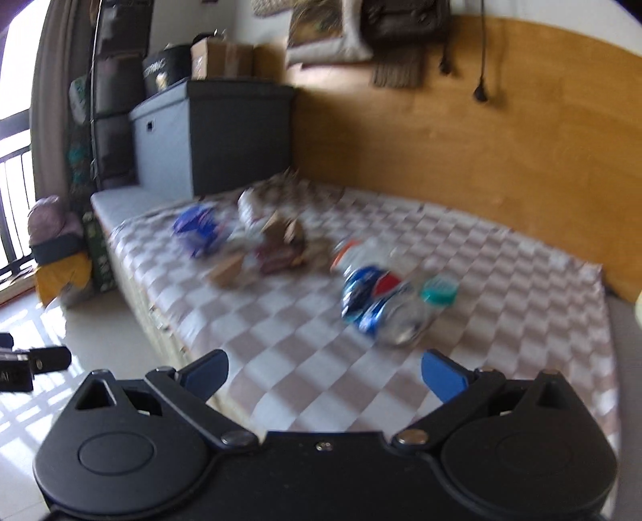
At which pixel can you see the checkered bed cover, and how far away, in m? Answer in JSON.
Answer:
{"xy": [305, 348], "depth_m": 0.310}

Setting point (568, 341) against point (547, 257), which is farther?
point (547, 257)

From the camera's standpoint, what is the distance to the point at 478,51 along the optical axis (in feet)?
1.488

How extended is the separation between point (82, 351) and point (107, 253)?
545mm

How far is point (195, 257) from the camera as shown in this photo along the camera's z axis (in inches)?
18.93

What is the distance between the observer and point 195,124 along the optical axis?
0.642 meters

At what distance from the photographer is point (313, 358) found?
0.298 meters

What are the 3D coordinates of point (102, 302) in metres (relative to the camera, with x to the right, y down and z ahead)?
(-1.171, 0.124, 1.224)

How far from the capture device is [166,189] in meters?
0.852

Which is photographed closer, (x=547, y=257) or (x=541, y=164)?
(x=541, y=164)

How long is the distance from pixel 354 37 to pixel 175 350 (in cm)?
83.0

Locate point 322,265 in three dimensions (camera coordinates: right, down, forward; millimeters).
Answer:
(-9, -20, 475)

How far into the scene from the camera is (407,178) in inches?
28.03

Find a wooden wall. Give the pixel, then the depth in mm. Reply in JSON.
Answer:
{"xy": [502, 132], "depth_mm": 509}

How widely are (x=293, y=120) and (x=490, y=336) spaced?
85.9cm

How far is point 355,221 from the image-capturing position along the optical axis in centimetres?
66.5

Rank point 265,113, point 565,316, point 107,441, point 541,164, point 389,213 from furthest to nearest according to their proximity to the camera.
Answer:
point 265,113 > point 389,213 > point 541,164 > point 565,316 > point 107,441

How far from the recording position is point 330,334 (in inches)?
13.10

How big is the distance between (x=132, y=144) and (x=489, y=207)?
142.0 centimetres

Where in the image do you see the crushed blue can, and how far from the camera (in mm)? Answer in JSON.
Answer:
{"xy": [378, 306], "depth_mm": 313}
